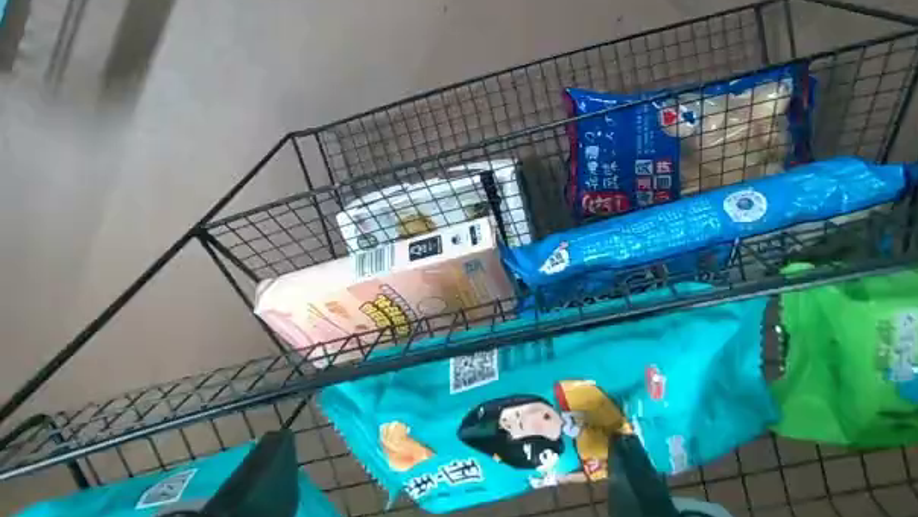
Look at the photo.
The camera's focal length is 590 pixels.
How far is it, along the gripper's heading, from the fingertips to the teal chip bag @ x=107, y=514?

roughly 0.034 metres

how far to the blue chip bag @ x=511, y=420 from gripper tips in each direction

right by 0.015 metres, then up by 0.005 metres, then forward by 0.003 metres

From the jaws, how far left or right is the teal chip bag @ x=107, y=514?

left by 0.119 metres

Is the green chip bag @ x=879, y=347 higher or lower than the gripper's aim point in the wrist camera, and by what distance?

up by 0.028 metres

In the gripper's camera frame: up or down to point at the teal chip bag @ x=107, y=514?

down

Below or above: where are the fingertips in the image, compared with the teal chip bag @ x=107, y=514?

above

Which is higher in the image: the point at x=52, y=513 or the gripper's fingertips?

the gripper's fingertips

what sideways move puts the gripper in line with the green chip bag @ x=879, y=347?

right by 0.106 metres

